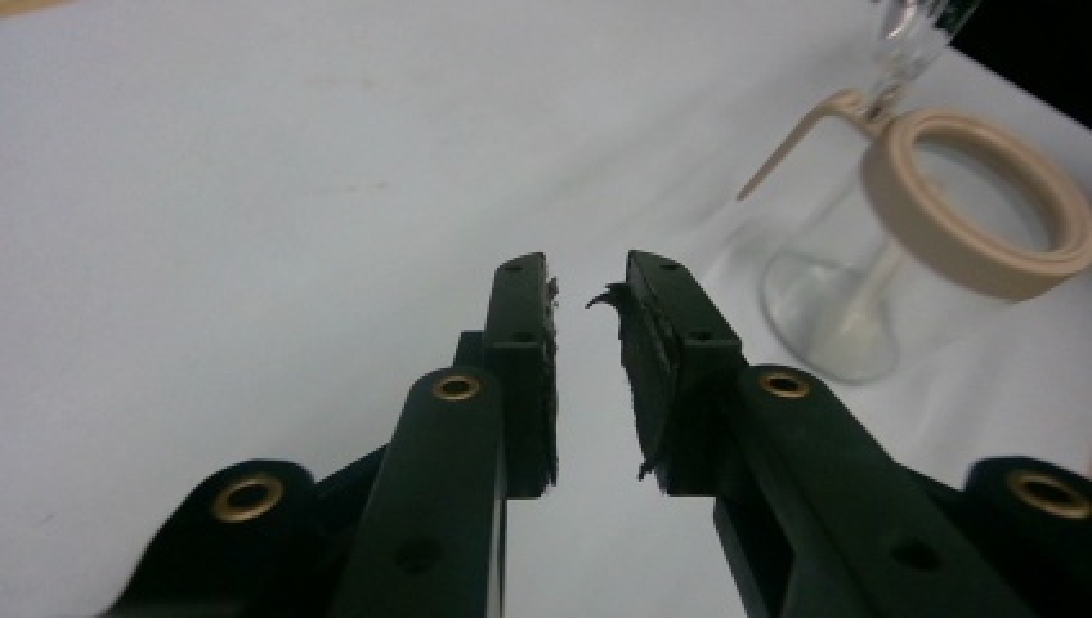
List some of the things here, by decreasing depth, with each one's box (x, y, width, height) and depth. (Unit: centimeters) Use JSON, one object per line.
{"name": "clear wine glass", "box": [860, 0, 121, 121], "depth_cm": 19.1}
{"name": "beige masking tape roll", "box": [860, 111, 232, 190], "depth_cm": 18.8}

